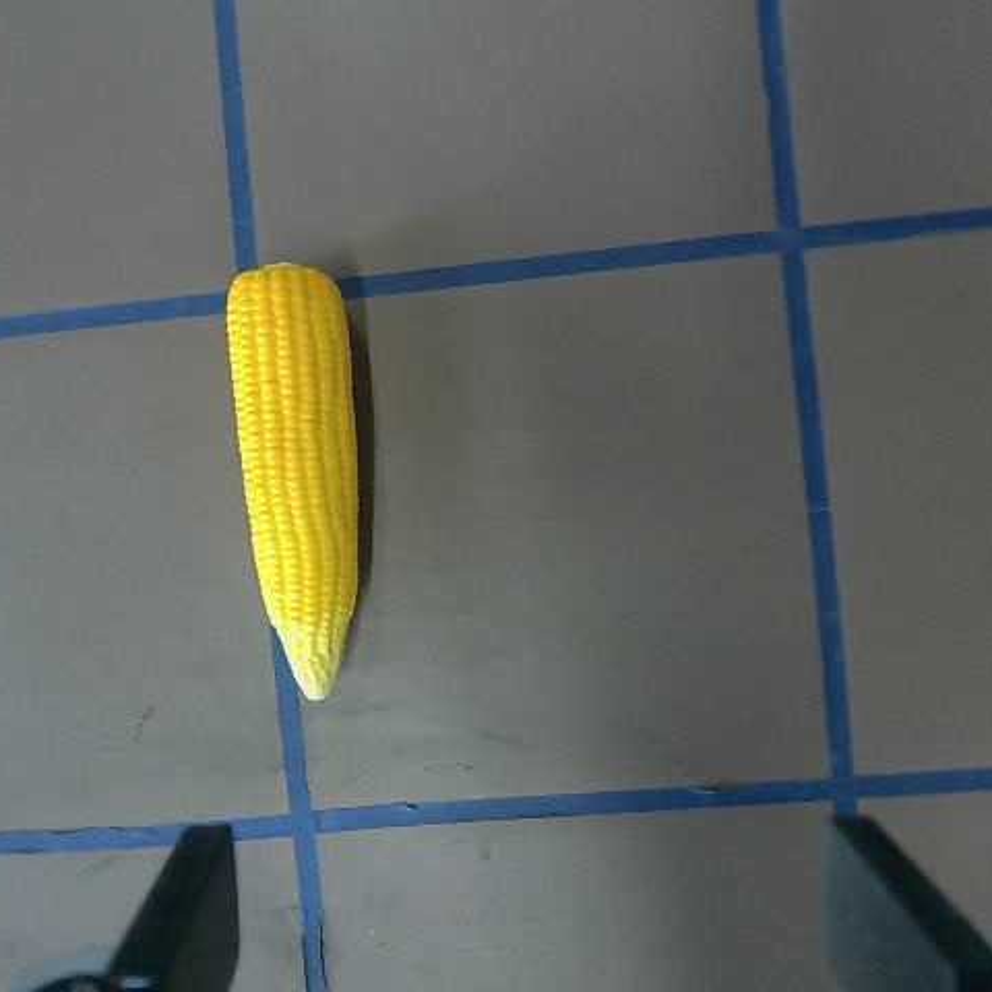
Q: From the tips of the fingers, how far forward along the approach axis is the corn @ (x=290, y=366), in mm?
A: ~235 millimeters
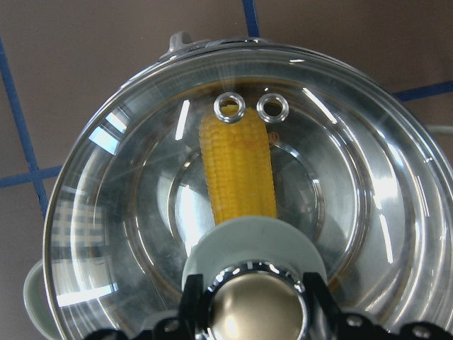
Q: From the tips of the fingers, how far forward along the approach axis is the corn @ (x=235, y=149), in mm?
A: ~65 millimeters
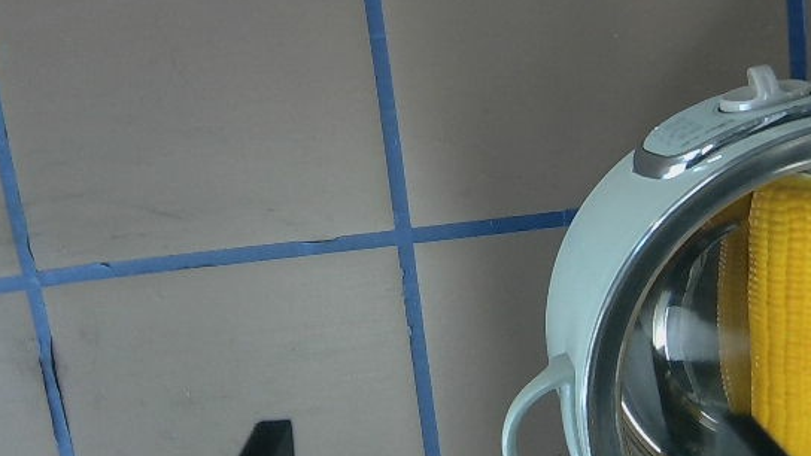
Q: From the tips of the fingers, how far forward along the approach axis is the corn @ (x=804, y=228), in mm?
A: ~159 millimeters
